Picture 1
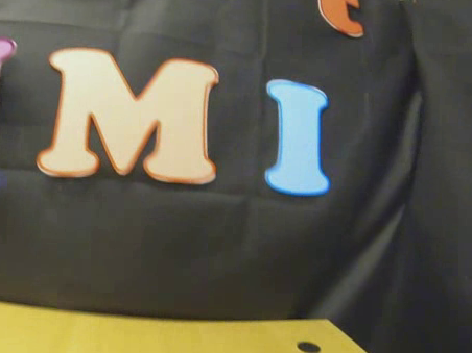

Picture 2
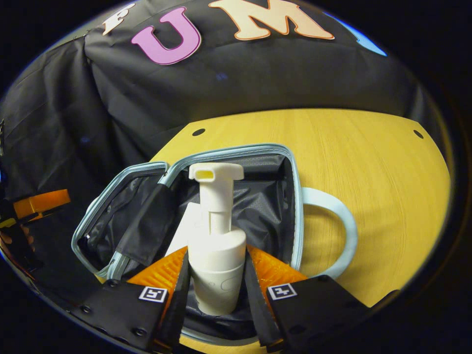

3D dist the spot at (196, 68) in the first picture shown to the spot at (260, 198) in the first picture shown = 33.1 centimetres
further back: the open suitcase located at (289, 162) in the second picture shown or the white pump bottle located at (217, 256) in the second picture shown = The open suitcase
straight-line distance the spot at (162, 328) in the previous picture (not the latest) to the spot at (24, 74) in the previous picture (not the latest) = 63.4 centimetres
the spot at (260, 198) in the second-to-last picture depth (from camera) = 70.5 centimetres
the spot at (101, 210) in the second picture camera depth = 28.2 centimetres
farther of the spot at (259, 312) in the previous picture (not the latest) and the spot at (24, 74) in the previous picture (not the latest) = The spot at (259, 312) in the previous picture (not the latest)
